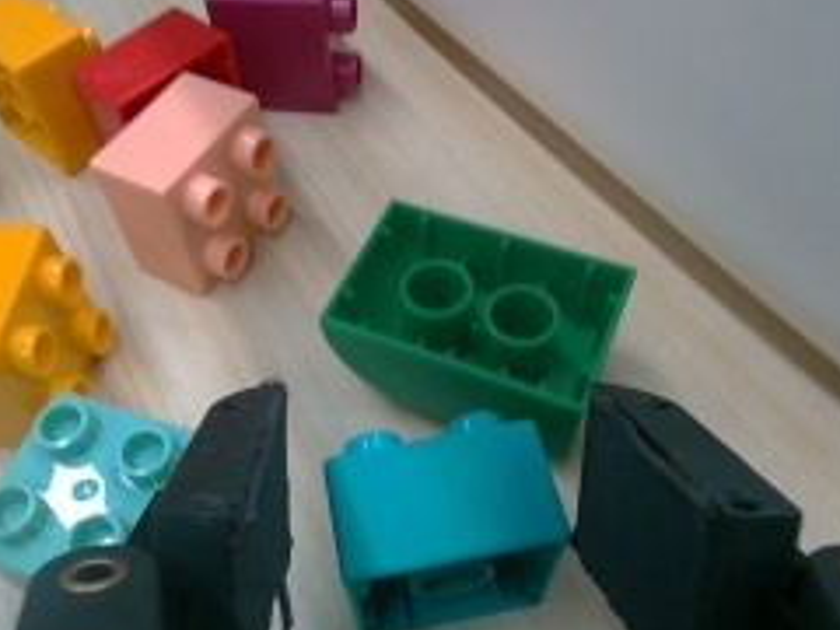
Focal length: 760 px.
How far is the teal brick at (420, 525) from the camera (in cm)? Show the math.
Real span ≈ 2.7 cm
Edge pixels: (338, 542), (557, 498)
Span in pixels = √((557 - 338)² + (542 - 498)²) = 223 px
Distance = focal length · real span / span in pixels = 760 · 2.7 / 223 = 9.2 cm
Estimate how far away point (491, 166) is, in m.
0.185
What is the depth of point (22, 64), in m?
0.167
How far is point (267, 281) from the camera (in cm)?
17.0
